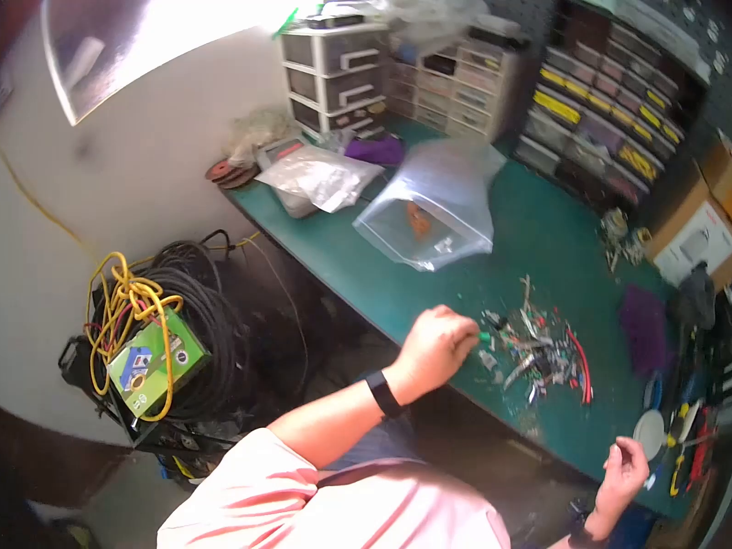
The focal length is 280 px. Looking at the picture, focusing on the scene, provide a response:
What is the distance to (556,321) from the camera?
387 millimetres

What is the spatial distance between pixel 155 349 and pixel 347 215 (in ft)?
1.306

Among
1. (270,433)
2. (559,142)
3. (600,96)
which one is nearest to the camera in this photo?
(270,433)

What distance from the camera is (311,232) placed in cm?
48.5

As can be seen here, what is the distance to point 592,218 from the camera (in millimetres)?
508

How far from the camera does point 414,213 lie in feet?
1.603

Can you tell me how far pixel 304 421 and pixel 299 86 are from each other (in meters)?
0.729

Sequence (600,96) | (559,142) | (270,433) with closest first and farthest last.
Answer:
(270,433), (600,96), (559,142)

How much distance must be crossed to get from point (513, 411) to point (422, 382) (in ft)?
0.517

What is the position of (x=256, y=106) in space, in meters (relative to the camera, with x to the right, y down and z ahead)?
(-0.300, -0.441, 0.609)

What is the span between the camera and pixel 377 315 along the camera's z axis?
429 millimetres

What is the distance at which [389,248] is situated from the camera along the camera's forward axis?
42.4 centimetres

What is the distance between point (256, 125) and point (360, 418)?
2.143 ft

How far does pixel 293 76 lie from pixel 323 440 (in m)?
0.783

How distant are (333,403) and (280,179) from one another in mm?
386

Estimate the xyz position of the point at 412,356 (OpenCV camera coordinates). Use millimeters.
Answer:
(55, 98, 323)

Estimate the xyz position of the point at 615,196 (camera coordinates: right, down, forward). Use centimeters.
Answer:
(59.7, -18.2, 45.6)

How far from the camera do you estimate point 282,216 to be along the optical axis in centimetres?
50.5

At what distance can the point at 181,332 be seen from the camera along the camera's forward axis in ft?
1.187

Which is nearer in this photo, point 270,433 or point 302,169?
point 270,433

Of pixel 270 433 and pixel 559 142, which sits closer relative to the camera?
pixel 270 433

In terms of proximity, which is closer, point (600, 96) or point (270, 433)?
point (270, 433)

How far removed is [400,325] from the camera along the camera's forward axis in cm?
41.7
